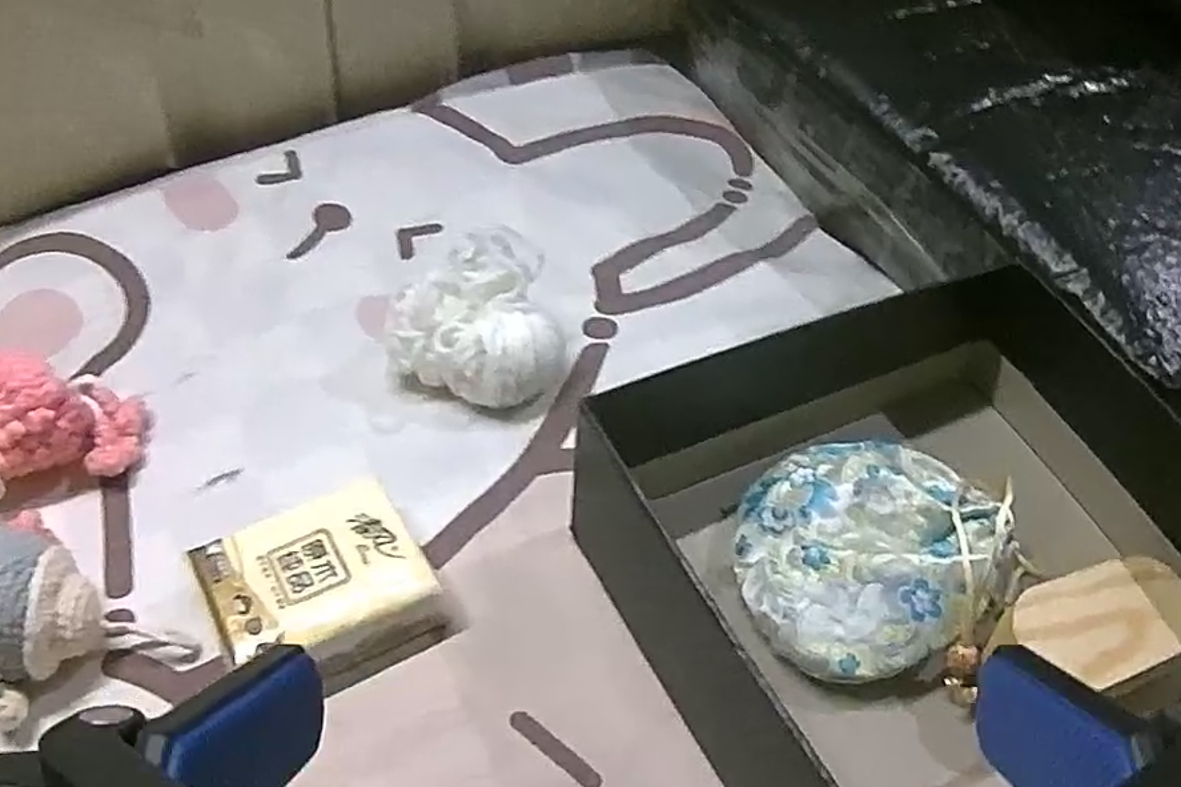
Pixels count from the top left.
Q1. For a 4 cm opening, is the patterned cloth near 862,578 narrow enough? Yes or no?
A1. no

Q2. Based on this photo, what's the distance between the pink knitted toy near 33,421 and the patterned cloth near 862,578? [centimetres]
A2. around 30.1 cm

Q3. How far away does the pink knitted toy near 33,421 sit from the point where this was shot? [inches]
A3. around 12.5 in

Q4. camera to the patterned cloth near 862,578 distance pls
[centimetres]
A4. around 31.6 cm

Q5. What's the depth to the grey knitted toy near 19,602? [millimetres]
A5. around 269 mm

